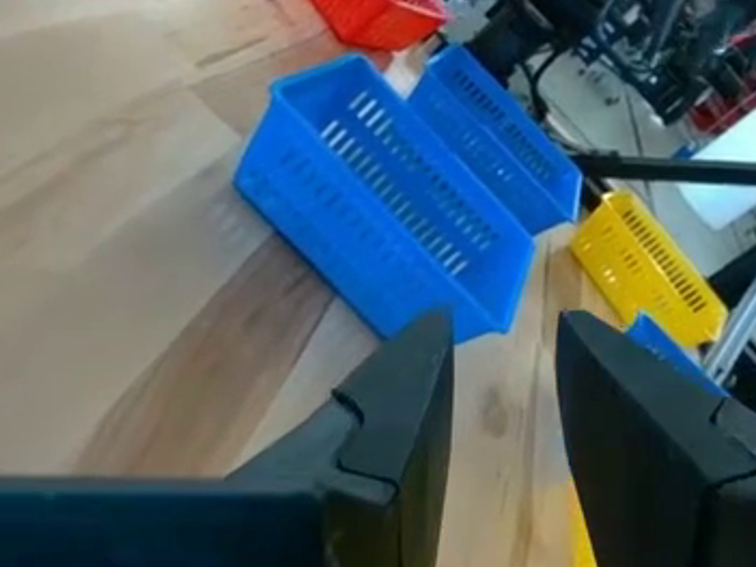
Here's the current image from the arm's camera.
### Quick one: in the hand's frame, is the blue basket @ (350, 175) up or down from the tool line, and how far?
down by 1.2 in

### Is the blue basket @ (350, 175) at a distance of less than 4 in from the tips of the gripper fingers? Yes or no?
no

